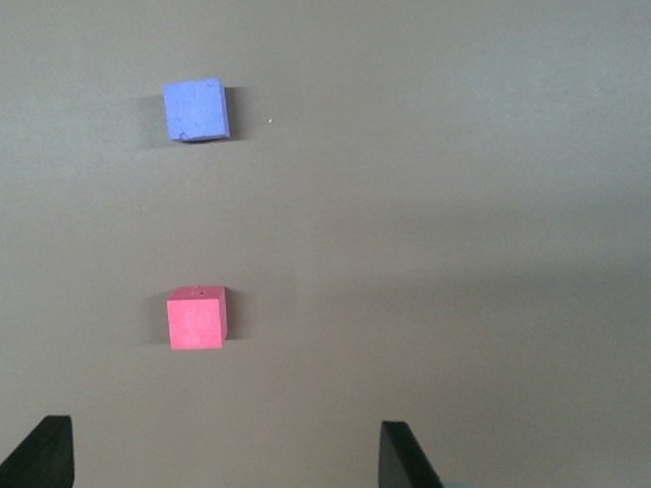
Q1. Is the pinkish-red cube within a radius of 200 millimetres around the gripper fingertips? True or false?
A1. false

